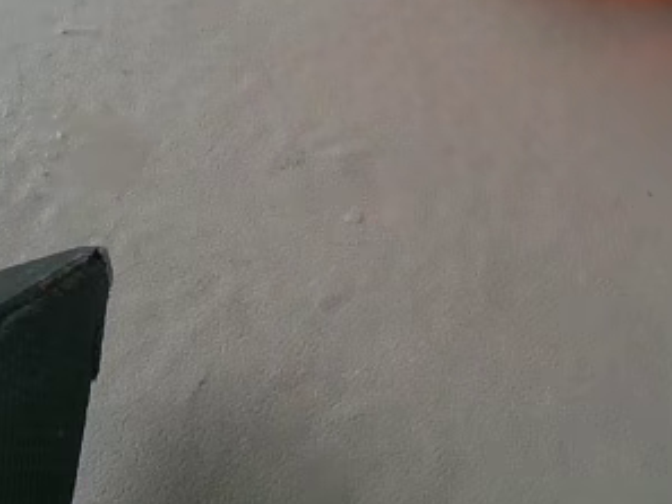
What's the 3D distance the spot at (x=193, y=109) to the spot at (x=139, y=150) (centimetres)? Digits only.
=> 1.2
What is the distance between the spot at (x=218, y=306) and the spot at (x=216, y=41), measured point to point (centimetres)? Digits only.
=> 5.0
Which has the larger distance to the camera, the spot at (x=193, y=109) or the spot at (x=247, y=346)?
=> spot at (x=193, y=109)
Which of the spot at (x=12, y=457) or the spot at (x=218, y=306) is the shorter distance from the camera?
=> spot at (x=12, y=457)
What is the depth value of the spot at (x=139, y=150) (centimetres)? Digits only.
=> 13.5
Out of the spot at (x=134, y=385) and the spot at (x=216, y=41), which is closer in?
=> spot at (x=134, y=385)
Distance, the spot at (x=134, y=385) to the spot at (x=247, y=346) (centimetres)? Digits only.
=> 1.5
